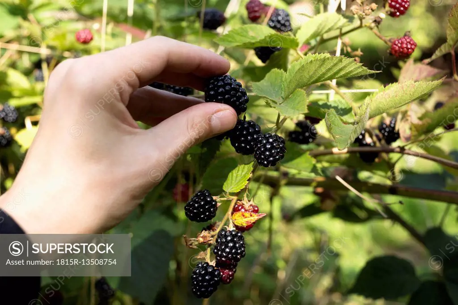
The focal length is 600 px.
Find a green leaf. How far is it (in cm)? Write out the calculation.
Position in the image: (320, 70)
Edges: (286, 78), (378, 71)
Size in the image = √((378 − 286)² + (78 − 71)²) = 92 px
Real size ≈ 4.8 cm
Distance = focal length × real size ÷ size in the image = 600 × 4.8 ÷ 92 = 31.3 cm
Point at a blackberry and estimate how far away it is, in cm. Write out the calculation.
Position in the image: (226, 92)
Edges: (207, 82), (247, 103)
Size in the image = √((247 − 207)² + (103 − 82)²) = 45 px
Real size ≈ 2.5 cm
Distance = focal length × real size ÷ size in the image = 600 × 2.5 ÷ 45 = 33.3 cm
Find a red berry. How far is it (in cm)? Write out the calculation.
Position in the image: (403, 47)
Edges: (391, 54), (414, 41)
Size in the image = √((414 − 391)² + (54 − 41)²) = 26 px
Real size ≈ 1.7 cm
Distance = focal length × real size ÷ size in the image = 600 × 1.7 ÷ 26 = 39.2 cm
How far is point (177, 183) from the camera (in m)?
0.475
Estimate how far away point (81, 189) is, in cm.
31.9
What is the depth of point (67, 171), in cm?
31.9
